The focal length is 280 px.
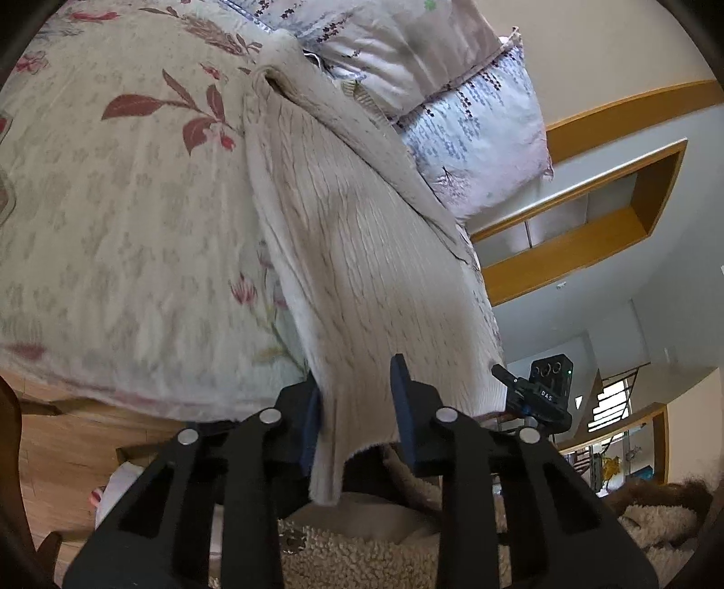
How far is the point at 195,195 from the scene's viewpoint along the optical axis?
0.102 m

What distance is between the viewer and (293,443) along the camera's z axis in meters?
0.070

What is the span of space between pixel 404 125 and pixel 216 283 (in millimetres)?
525

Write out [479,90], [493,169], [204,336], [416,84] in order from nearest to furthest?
[204,336] → [416,84] → [479,90] → [493,169]

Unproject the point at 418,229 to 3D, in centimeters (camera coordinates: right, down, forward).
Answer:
(7.6, -8.8, 35.2)

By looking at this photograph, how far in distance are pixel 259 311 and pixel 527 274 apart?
80.07 inches

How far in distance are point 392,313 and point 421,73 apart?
1.415 ft

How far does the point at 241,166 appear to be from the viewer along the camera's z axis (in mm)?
130

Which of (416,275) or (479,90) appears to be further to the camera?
(479,90)

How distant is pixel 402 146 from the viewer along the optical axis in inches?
18.23

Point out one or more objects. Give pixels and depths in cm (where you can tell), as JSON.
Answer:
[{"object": "cream cable-knit sweater", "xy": [362, 254]}, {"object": "floral bedspread", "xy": [127, 218], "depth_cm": 7.3}]

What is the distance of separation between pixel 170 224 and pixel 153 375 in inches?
2.29

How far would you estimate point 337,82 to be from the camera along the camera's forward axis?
0.322 meters

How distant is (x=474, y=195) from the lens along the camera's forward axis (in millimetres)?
637

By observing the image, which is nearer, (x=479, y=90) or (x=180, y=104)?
(x=180, y=104)

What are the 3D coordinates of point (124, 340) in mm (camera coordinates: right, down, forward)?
(-75, 14, 64)

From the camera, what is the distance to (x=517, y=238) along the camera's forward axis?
5.597 feet

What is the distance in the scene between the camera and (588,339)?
3419 millimetres
